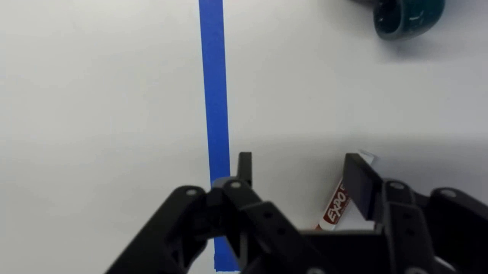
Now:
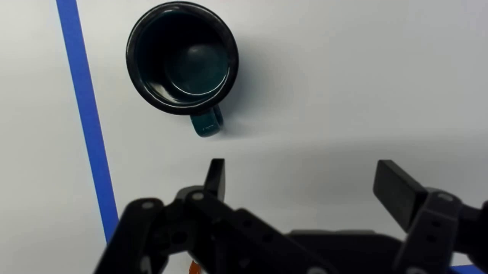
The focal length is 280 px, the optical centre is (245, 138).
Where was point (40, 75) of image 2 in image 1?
out of view
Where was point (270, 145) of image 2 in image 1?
[463, 74]
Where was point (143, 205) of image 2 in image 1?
on the gripper
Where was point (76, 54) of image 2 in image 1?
out of view
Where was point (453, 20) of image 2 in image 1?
out of view
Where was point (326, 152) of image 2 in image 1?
out of view
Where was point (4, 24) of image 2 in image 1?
out of view
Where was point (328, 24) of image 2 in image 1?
out of view
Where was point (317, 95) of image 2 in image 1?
out of view
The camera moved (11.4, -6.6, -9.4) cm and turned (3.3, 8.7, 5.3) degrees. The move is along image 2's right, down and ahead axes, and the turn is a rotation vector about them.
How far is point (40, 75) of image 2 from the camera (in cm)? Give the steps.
In image 1: out of view, so can't triangulate
Depth: about 34.6 cm
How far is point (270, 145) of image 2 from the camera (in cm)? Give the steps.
In image 1: (463, 74)
Lens distortion: small
Corrected for the turn = (463, 74) rotated by (-3.3, -8.7, -5.3) degrees = (394, 80)
Parallax in x = 394 - 270 = 124 px
Pixels from centre = 394 - 245 = 149 px
Depth = (focal length * move right - pixels from centre * move ahead) / parallax = (280 * 11.4 - 149 * (-9.4)) / 124 = (3192 - (-1400.6)) / 124 = 4592.6 / 124 = 37.0 cm
